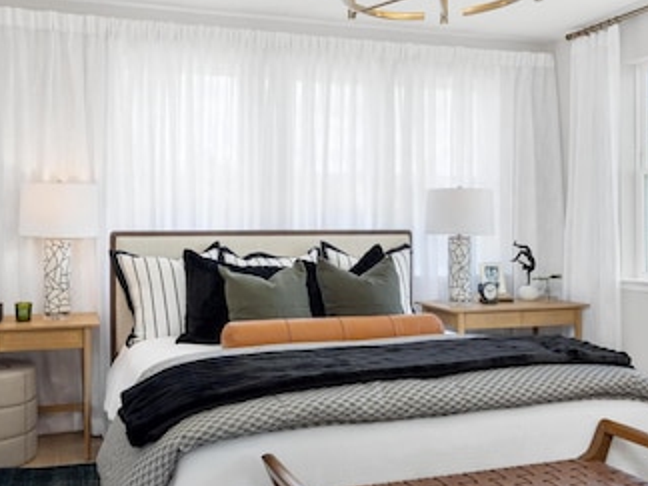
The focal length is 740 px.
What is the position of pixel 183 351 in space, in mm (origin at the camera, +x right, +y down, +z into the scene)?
(-653, 500, 3391)

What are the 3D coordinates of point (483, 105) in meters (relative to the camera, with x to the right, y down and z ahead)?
(1.09, -0.95, 5.20)

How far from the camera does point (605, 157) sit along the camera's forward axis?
477 centimetres

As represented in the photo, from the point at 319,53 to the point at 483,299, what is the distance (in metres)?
1.90

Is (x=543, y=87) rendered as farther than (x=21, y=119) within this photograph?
Yes

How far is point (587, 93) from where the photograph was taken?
4.93 m

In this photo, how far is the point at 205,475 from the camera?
203cm

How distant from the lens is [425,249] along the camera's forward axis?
5.04 meters

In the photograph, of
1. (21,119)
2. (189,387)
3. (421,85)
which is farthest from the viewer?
(421,85)

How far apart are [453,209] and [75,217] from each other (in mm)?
2214

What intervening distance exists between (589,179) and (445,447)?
10.2ft

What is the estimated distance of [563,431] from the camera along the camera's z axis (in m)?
2.47

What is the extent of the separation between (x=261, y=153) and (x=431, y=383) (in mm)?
2474

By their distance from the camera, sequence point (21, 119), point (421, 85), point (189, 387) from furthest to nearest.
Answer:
point (421, 85), point (21, 119), point (189, 387)

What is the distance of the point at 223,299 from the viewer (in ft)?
12.3

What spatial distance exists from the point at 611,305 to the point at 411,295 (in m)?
1.26

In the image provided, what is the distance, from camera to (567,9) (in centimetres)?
465

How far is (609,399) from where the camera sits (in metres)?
2.61

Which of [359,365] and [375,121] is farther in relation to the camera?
[375,121]

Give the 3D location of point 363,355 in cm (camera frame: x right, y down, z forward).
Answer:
(15, 43, 285)

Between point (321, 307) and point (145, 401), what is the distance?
1.64m

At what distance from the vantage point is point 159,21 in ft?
14.6
